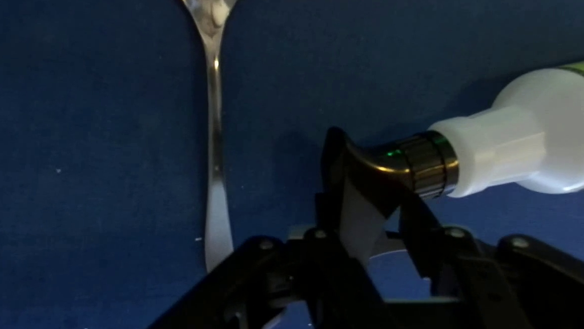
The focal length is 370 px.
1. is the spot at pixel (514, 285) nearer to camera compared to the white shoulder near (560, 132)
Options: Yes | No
Yes
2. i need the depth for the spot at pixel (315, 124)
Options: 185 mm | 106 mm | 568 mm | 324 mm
185 mm
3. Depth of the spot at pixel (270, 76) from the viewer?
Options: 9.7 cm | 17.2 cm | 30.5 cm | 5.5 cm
17.2 cm
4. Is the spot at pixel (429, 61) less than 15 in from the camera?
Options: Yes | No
Yes
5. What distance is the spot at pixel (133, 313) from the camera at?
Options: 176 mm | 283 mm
176 mm
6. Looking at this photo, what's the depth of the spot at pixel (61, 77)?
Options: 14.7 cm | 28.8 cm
14.7 cm
